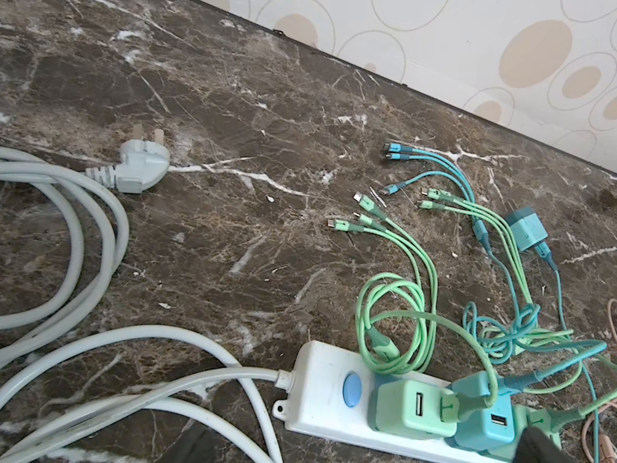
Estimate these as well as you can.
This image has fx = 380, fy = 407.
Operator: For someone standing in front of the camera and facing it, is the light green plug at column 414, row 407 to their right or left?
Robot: Left.
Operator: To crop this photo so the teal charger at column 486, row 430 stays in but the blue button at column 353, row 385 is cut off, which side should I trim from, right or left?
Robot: Left.
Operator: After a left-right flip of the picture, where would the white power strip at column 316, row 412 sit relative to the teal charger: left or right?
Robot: Right.
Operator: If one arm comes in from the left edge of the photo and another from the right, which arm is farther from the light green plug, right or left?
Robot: Left.
